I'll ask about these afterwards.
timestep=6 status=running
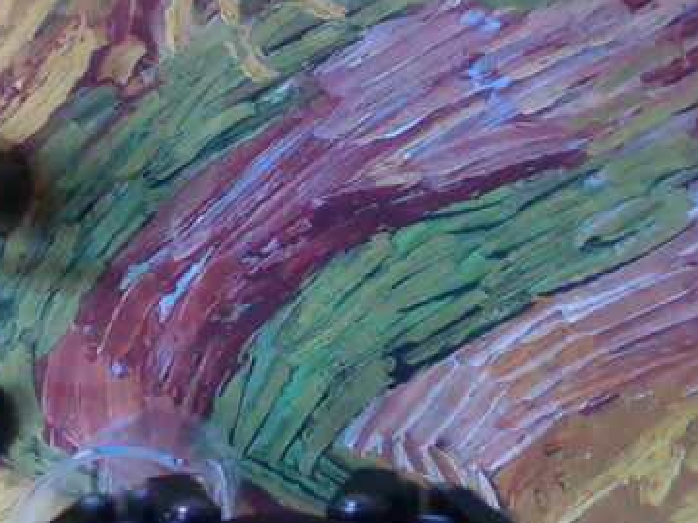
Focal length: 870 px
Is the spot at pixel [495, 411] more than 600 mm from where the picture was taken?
No.

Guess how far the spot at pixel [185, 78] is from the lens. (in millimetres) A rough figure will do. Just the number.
423

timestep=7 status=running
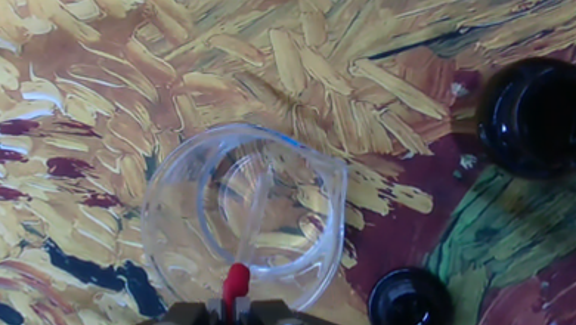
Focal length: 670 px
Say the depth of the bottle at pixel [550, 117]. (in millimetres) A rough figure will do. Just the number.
278

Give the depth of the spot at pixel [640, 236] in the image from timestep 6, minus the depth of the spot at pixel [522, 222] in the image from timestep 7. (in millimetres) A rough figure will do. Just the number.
61

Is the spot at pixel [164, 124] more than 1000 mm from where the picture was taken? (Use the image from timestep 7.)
No.

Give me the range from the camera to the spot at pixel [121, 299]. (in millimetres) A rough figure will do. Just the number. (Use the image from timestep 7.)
390

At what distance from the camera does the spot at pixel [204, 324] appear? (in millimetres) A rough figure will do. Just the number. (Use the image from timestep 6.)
424

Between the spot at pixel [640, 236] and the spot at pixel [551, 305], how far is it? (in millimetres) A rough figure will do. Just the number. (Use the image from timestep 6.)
54

